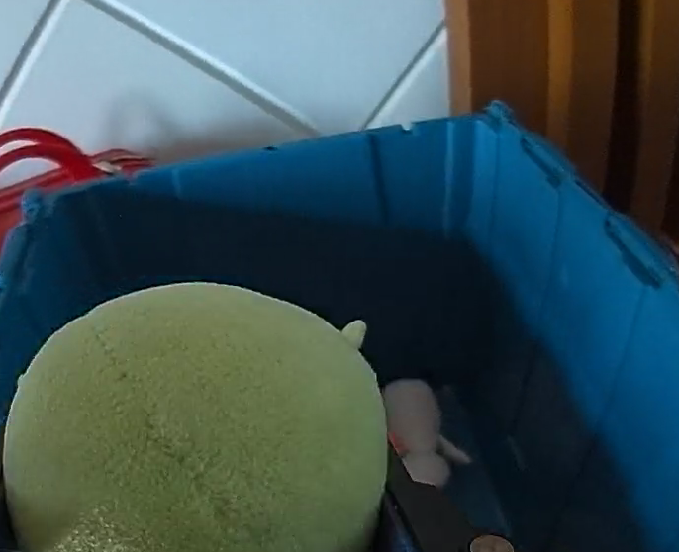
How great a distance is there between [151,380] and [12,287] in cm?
31.5

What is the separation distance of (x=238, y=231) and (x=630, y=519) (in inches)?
14.79

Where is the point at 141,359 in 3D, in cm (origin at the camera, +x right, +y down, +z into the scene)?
(-2.9, 1.3, 8.7)

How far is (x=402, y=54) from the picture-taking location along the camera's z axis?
77.0 cm

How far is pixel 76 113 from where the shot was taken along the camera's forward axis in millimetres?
675

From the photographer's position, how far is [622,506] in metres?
0.34

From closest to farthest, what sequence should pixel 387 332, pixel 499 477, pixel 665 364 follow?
pixel 665 364
pixel 499 477
pixel 387 332

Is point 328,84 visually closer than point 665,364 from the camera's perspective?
No

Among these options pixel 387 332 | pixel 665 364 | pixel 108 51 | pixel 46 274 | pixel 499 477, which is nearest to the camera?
pixel 665 364

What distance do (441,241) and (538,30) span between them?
330 millimetres

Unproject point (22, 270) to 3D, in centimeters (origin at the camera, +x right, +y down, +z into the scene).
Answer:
(-20.9, -0.3, 36.5)

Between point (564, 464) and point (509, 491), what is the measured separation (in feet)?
0.35

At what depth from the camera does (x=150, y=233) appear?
0.49 meters

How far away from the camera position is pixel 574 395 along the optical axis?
40.9 cm

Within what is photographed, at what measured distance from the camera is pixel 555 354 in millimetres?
434

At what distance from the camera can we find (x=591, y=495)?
38.3cm

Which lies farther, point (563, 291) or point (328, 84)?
point (328, 84)

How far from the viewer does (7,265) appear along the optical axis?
0.35 meters

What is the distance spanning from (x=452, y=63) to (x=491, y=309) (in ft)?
1.11

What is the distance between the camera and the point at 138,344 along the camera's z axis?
8.9 cm

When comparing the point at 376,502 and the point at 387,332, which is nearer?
the point at 376,502

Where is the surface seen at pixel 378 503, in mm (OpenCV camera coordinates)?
(7, 36, 93)

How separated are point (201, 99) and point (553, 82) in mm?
446
